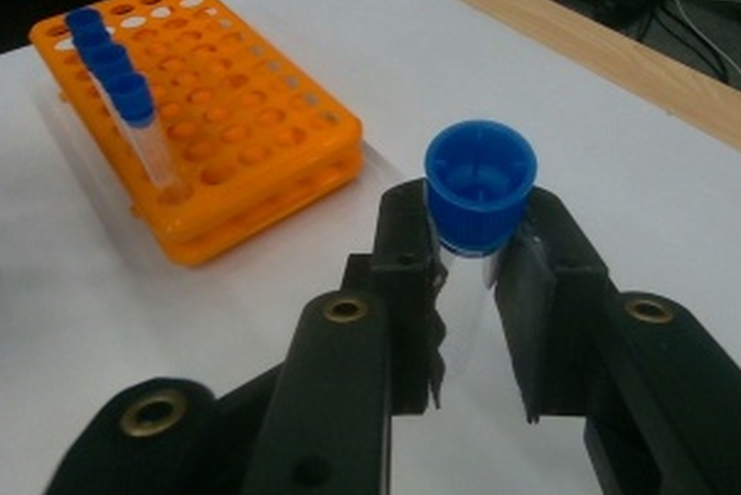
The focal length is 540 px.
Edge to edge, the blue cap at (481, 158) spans 0.6 in.
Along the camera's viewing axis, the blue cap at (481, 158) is 3.3 in out.
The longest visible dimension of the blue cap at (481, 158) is 0.8 in.
